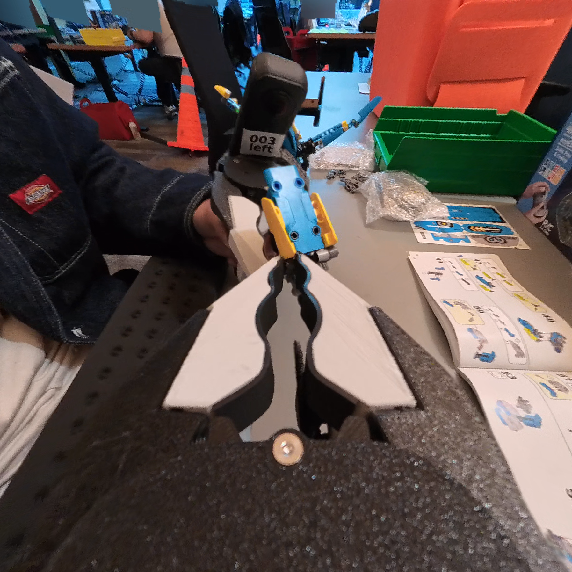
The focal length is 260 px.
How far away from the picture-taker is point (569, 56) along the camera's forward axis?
0.880 metres

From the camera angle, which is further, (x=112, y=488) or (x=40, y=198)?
(x=40, y=198)

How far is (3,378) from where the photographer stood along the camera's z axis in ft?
0.781

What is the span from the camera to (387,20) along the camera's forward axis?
0.672 metres

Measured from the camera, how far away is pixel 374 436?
6.0 cm

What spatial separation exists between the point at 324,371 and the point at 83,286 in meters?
0.386

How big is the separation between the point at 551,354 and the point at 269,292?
316 mm

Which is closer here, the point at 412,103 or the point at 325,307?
the point at 325,307

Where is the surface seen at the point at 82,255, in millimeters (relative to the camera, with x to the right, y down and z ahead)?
(-258, -39, 332)

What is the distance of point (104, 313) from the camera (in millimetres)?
339

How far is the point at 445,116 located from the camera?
57.2 cm

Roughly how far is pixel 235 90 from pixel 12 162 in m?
1.244

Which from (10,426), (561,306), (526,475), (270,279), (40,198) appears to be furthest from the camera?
(561,306)

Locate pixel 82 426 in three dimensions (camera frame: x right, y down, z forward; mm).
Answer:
(-155, 108, 201)

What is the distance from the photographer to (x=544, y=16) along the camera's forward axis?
47.0 cm

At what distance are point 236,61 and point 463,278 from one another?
4.554 meters

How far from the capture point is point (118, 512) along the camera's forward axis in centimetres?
4.4

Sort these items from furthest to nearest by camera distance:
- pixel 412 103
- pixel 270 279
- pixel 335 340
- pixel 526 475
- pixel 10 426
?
pixel 412 103, pixel 10 426, pixel 526 475, pixel 270 279, pixel 335 340

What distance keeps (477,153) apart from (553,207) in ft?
0.474

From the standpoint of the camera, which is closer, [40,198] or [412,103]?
[40,198]

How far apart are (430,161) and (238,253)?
1.468 ft

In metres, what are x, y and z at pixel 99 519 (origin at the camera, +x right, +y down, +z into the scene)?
(-0.031, 0.039, 0.043)

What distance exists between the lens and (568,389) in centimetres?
22.8
